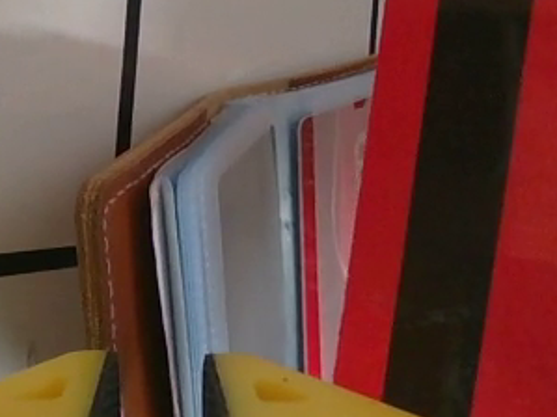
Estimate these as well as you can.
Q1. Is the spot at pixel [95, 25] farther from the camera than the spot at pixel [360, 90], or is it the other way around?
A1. The spot at pixel [360, 90]

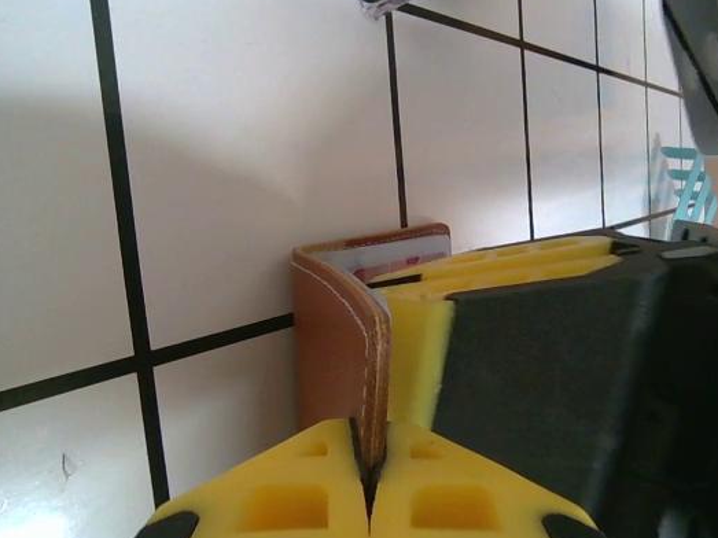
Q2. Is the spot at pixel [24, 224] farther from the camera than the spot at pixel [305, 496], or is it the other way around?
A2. The spot at pixel [24, 224]

